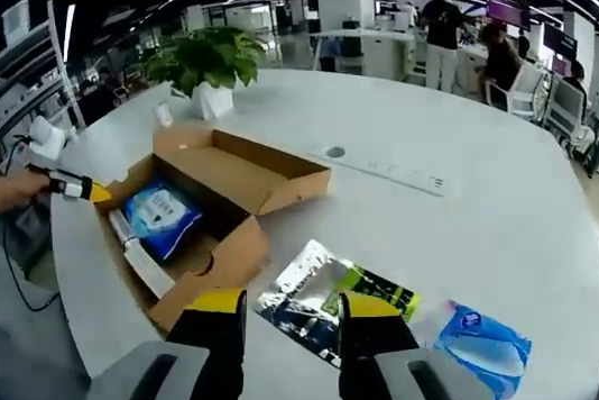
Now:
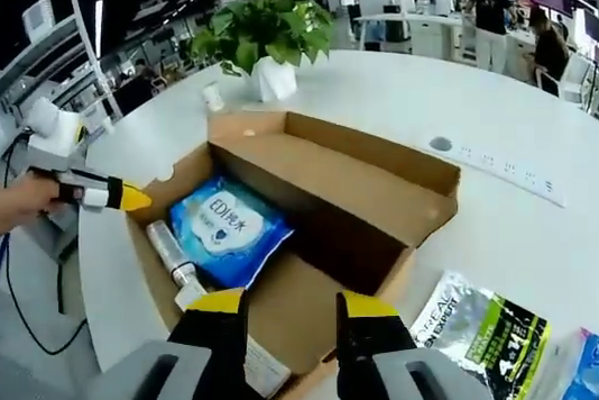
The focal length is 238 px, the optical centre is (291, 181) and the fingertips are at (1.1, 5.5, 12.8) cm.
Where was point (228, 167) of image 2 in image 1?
[165, 173]
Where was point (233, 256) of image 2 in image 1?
[164, 232]
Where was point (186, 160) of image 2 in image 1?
[136, 166]
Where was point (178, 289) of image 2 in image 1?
[125, 250]
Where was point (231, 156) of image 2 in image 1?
[167, 164]
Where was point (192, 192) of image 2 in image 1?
[140, 190]
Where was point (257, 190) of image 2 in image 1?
[184, 189]
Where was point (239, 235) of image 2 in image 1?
[169, 218]
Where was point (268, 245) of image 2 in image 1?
[185, 223]
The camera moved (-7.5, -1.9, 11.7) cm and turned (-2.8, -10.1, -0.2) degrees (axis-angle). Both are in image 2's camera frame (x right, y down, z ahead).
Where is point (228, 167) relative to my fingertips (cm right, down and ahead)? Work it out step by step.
In image 1: (165, 173)
Lens distortion: too large to triangulate
Depth ~ 31.3 cm
Right of the camera ~ -8.6 cm
Down from the camera ~ -1.8 cm
From the fingertips = (right, down, depth) - fingertips = (-8.6, -1.8, 31.3) - (1.1, 5.5, 12.8) = (-9.7, -7.3, 18.5) cm
Between the fingers? no
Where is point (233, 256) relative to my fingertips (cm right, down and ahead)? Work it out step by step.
In image 1: (164, 232)
Lens distortion: too large to triangulate
Depth ~ 23.5 cm
Right of the camera ~ -6.1 cm
Down from the camera ~ 7.9 cm
From the fingertips = (right, down, depth) - fingertips = (-6.1, 7.9, 23.5) - (1.1, 5.5, 12.8) = (-7.2, 2.4, 10.7) cm
Between the fingers? no
